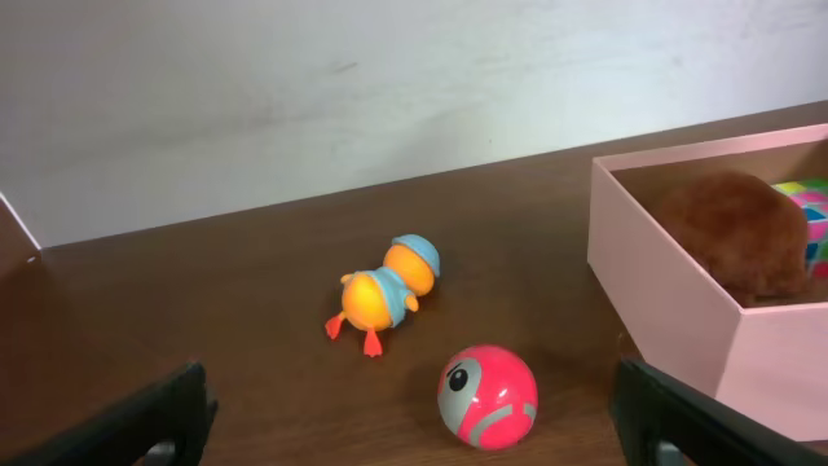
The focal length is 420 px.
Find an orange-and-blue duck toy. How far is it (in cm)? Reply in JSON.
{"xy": [381, 291], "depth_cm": 33.5}
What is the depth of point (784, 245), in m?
0.286
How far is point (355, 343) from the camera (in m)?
0.352
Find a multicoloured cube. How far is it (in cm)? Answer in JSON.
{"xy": [806, 192], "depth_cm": 31.9}
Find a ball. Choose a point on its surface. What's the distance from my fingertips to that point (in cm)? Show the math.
Where the fingertips would meet: pixel (411, 382), depth ≈ 9.5 cm
Ball: pixel (487, 399), depth ≈ 22.4 cm
Forward = object depth − fingertip depth = 22.4 − 9.5 = 12.9 cm
Right of the fingertips ≈ 3.9 cm
Down from the fingertips ≈ 5.4 cm
Total distance = √(forward² + right² + down²) = √(12.9² + 3.9² + 5.4²) = 14.5 cm
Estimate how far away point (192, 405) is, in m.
0.087
